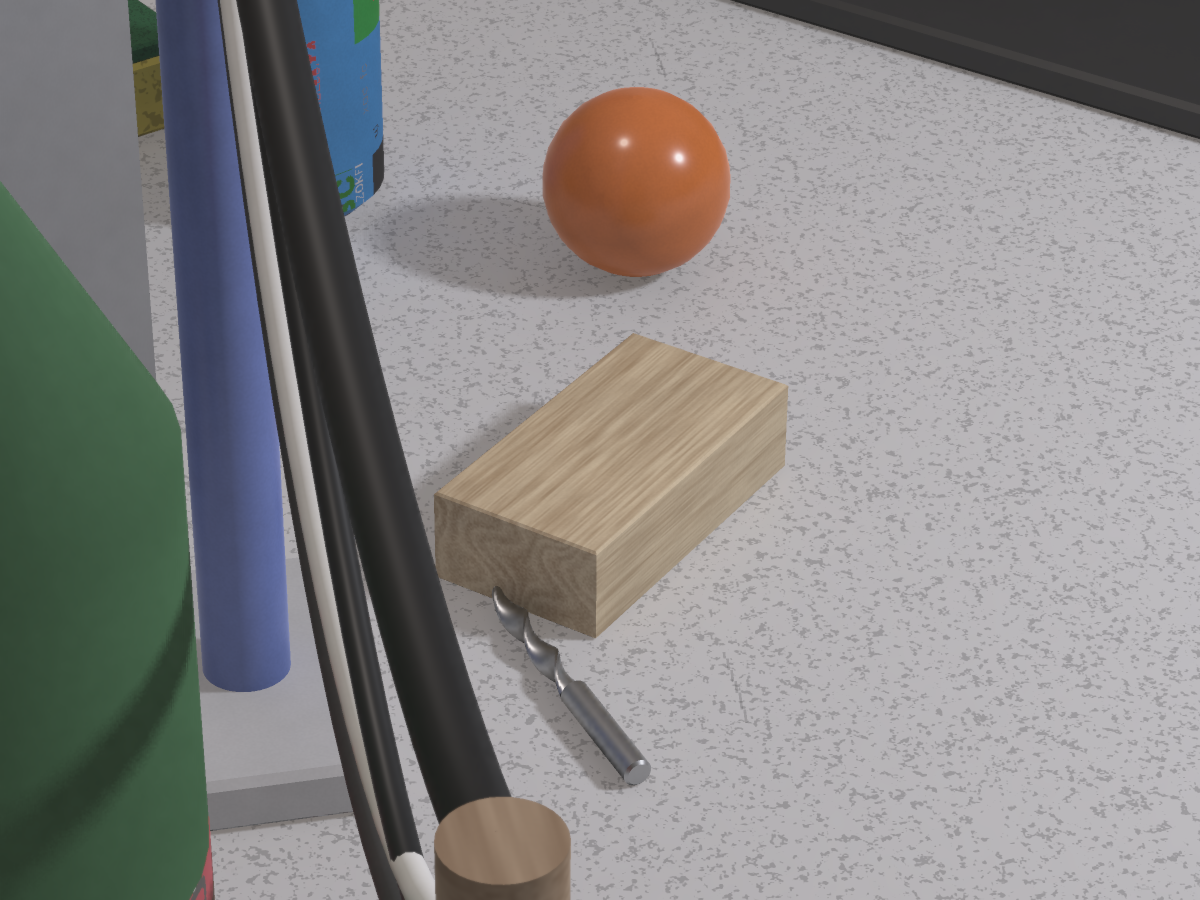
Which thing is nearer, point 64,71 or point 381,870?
point 381,870

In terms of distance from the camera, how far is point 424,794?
82.0 centimetres

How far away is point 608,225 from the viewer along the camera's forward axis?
99.7 centimetres

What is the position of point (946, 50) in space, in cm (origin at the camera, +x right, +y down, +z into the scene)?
(11.7, -13.5, 114.5)

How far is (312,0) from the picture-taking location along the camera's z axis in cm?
100.4

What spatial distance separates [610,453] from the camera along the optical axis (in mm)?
897

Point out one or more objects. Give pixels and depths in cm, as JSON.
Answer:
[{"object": "ball", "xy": [636, 181], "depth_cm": 99.1}]

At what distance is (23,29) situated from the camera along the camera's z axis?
2.750 feet

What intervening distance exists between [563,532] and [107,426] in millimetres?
369

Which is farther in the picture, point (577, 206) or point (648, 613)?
point (577, 206)

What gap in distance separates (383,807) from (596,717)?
277 millimetres

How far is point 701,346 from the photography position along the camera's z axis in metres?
0.995

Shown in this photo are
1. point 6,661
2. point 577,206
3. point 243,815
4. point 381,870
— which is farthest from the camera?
point 577,206

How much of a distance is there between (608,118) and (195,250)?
26.0 centimetres

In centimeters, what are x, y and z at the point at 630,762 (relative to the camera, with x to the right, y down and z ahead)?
(0.7, 7.6, 82.0)

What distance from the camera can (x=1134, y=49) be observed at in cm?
113.4

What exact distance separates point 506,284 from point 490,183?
6.4cm

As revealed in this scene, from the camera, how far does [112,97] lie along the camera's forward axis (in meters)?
0.877
